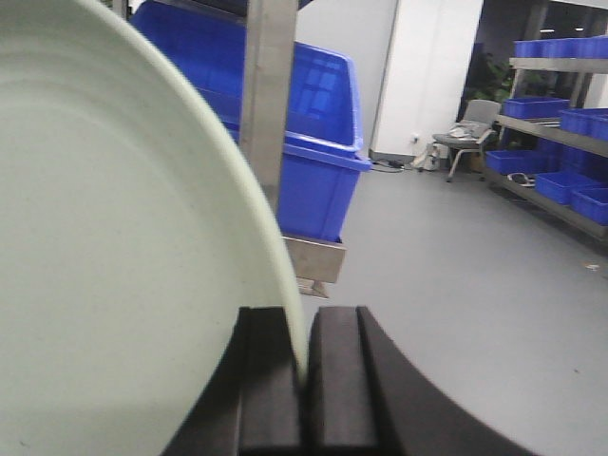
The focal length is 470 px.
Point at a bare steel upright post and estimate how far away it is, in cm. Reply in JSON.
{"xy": [268, 85], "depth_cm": 61.9}
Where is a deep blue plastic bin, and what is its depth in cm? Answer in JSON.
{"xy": [318, 124], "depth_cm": 101.9}
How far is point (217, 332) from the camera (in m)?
0.14
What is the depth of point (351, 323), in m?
0.10
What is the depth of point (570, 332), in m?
2.04
